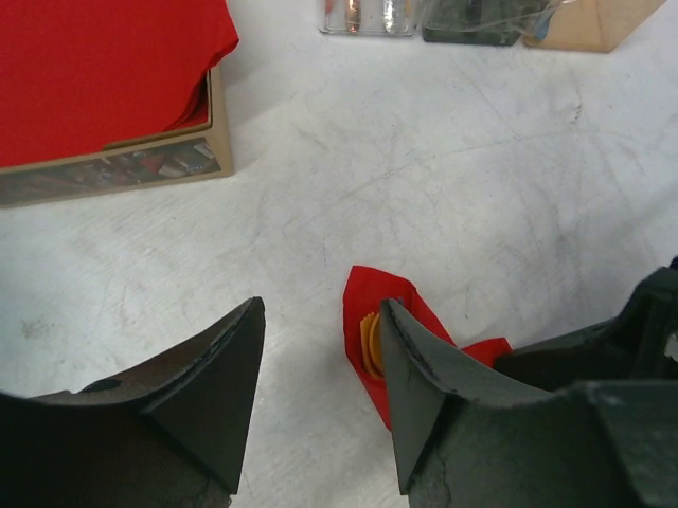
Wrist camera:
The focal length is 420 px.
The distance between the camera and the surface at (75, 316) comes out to 25.8 cm.
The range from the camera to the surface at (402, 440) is 10.2 cm.
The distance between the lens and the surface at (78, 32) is 26.3 cm.
